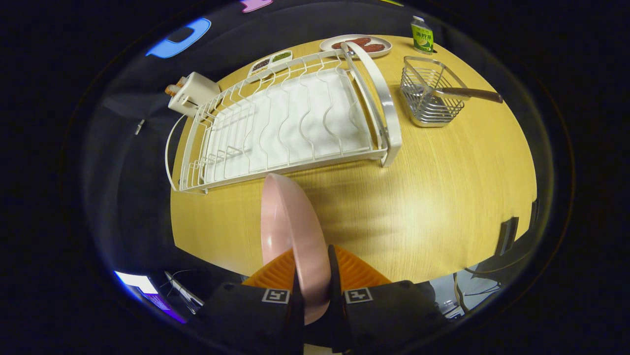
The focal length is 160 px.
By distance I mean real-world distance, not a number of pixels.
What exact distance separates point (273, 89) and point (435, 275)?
0.527 meters

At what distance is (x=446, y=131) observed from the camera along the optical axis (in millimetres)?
187

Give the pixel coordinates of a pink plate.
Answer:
[290,231]

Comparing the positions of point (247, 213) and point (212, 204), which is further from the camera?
point (212, 204)

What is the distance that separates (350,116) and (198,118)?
0.372 m

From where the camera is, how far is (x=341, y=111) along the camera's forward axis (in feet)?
0.805

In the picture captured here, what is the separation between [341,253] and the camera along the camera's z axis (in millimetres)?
124

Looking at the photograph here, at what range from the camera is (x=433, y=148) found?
0.629 feet

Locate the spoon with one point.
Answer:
(467, 92)

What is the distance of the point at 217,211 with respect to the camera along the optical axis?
0.308 meters

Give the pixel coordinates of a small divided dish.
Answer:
(269, 61)

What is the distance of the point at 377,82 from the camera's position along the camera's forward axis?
9.9 centimetres

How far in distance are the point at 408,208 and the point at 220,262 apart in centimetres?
41.1

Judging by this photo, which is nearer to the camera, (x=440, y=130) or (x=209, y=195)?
(x=440, y=130)

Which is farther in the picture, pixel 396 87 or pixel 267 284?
pixel 396 87

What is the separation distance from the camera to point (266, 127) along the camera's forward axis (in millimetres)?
288

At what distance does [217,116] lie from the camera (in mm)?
363

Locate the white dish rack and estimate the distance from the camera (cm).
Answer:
(285, 123), 27.5 cm

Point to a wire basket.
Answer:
(429,93)

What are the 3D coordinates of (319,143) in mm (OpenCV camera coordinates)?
(0, -73, 248)

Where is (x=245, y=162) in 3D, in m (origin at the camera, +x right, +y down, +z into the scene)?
(-0.142, -0.048, 0.290)

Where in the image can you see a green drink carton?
(422,35)

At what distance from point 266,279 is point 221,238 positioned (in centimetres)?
28.9
